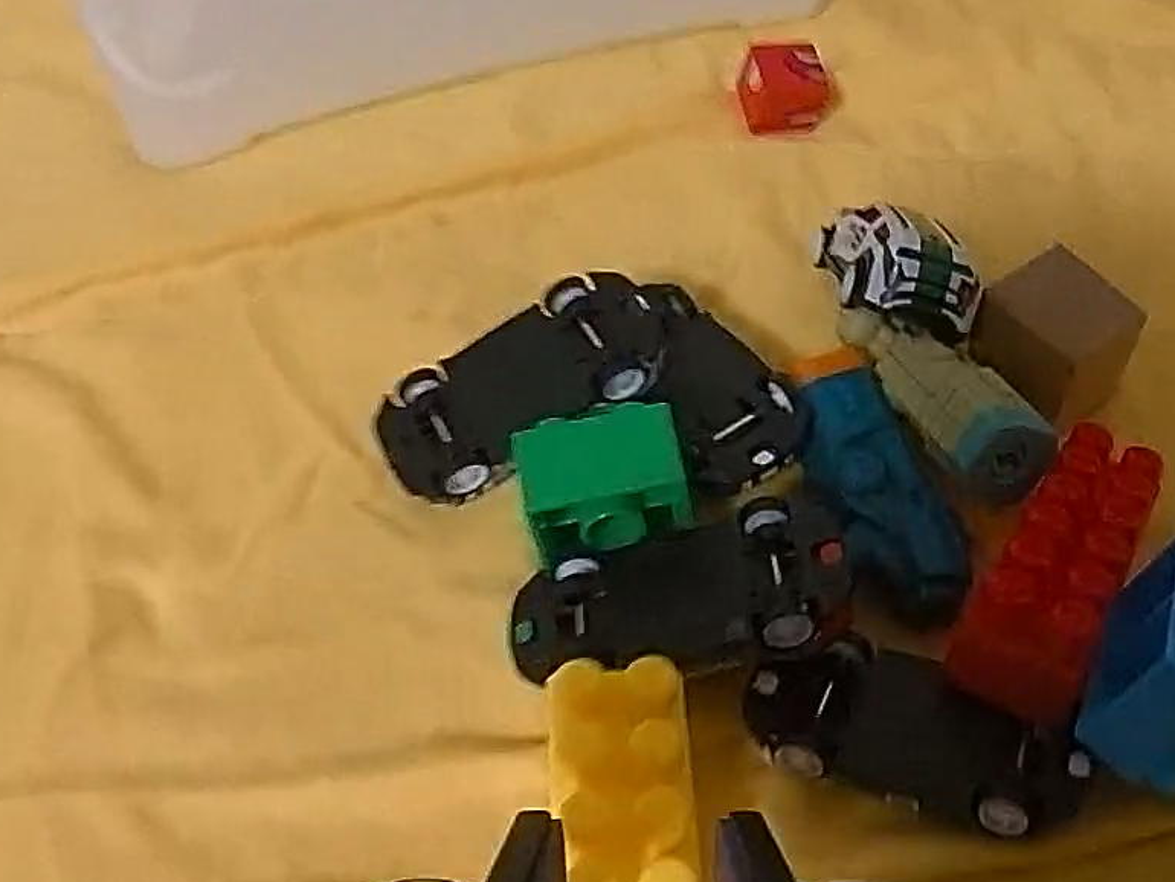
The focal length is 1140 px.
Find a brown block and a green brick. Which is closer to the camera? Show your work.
Brown block: pixel (1062, 339), depth ≈ 23.7 cm
Green brick: pixel (605, 476), depth ≈ 21.5 cm
Depths: 21.5 < 23.7
Closer: green brick
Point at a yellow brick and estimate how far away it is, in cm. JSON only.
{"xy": [632, 797], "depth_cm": 18.2}
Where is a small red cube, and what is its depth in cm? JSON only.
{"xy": [788, 90], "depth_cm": 30.4}
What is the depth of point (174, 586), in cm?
23.7
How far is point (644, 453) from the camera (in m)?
0.217
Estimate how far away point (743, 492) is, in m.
0.238
